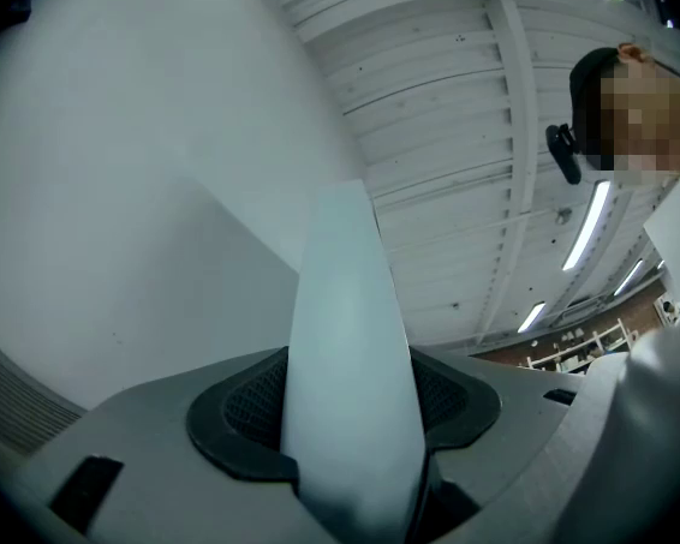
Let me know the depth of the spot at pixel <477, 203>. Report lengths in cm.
About 136.8cm
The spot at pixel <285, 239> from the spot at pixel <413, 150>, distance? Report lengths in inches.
About 53.6in
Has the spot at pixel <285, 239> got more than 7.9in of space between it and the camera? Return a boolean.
True
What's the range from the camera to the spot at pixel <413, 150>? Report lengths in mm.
About 1127mm
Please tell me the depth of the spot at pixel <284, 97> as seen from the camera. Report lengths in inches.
About 13.0in
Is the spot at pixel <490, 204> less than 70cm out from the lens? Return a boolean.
False
